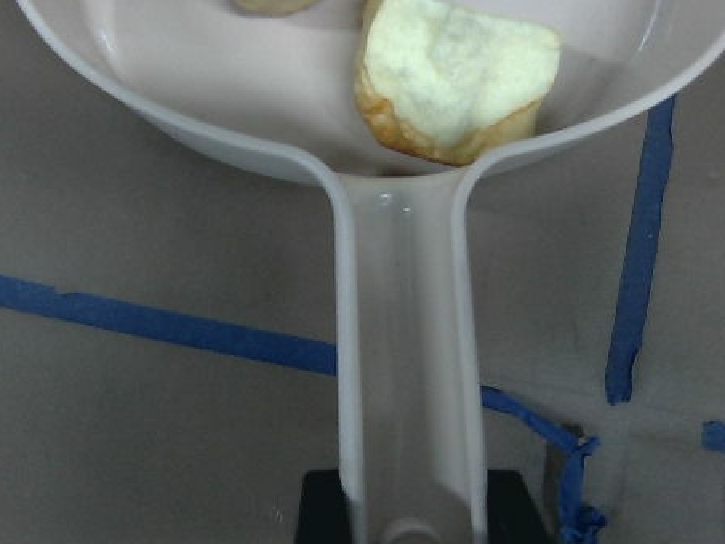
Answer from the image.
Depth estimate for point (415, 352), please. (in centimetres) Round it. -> 16 centimetres
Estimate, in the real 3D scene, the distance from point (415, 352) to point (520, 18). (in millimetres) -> 126 millimetres
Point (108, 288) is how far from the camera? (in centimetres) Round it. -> 24 centimetres
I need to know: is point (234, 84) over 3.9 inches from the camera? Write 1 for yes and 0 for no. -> 1
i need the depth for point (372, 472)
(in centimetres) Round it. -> 15 centimetres
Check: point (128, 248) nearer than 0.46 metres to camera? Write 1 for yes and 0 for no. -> 1
